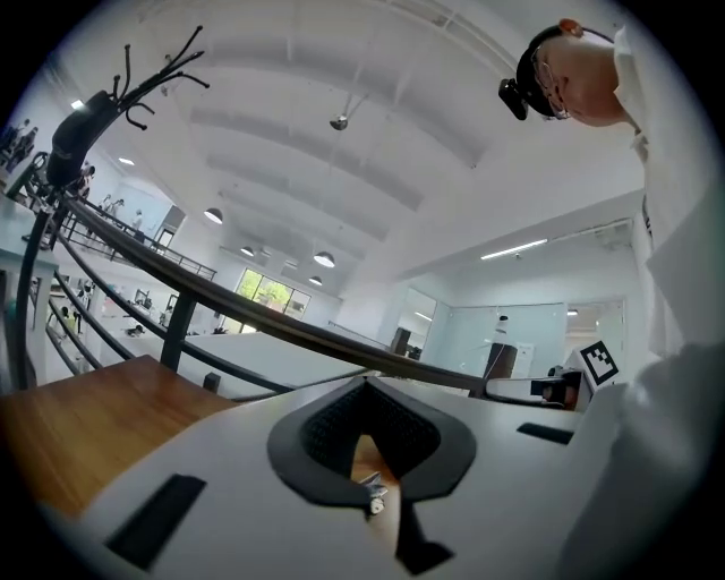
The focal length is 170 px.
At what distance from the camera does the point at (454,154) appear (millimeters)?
The camera is 1878 millimeters from the point at (454,154).
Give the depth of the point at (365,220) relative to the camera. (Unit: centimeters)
It's roughly 417 centimeters from the lens.
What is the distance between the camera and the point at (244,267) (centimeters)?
It's 627 centimeters away.
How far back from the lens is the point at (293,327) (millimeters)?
535 millimeters or so.
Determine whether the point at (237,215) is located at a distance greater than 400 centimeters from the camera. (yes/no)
Yes.
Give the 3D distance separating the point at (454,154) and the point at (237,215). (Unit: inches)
My estimate is 262 inches.
